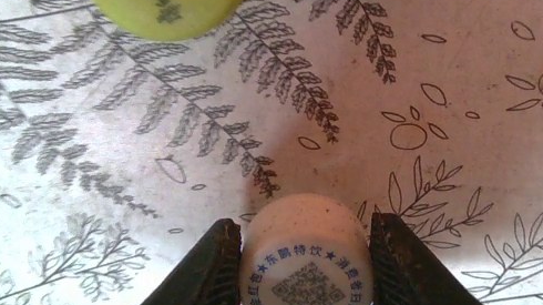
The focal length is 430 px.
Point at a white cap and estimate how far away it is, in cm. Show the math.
Position in the image: (306, 262)
Opposite edges: (241, 267), (371, 267)
Size in the image = 371 − 241 = 130 px
Actual size ≈ 2.6 cm
Distance from the camera = focal length × actual size ÷ size in the image = 430 × 2.6 ÷ 130 = 8.6 cm
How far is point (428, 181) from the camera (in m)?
0.099
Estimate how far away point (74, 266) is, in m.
0.106
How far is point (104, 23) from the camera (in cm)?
8.8
